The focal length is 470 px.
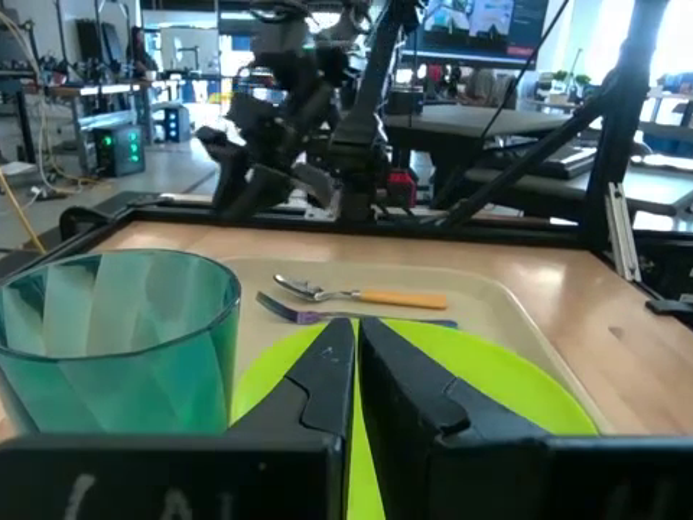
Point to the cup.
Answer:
[113,343]

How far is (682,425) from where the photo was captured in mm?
376

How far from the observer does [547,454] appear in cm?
3.8

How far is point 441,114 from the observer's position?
3.602 feet

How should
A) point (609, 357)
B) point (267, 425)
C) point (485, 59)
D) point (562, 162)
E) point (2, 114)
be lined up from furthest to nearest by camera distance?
point (2, 114), point (485, 59), point (562, 162), point (609, 357), point (267, 425)

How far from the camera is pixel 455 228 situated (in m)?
0.746

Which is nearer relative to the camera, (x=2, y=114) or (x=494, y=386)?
(x=494, y=386)

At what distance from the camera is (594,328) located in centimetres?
51.1

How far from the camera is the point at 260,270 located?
1.845ft

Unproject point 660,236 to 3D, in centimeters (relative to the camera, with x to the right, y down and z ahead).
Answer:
(48.4, -3.7, 75.6)

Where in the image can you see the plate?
(480, 377)

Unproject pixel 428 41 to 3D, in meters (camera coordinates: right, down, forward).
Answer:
(0.185, -0.503, 1.092)

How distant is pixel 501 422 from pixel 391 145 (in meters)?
1.007

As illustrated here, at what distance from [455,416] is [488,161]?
94.4 centimetres

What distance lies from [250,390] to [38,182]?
4.060 metres

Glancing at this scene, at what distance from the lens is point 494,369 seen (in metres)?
0.390

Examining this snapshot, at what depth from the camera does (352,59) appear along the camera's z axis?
62.8 centimetres

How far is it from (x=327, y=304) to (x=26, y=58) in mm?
4111

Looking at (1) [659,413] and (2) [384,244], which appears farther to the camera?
(2) [384,244]
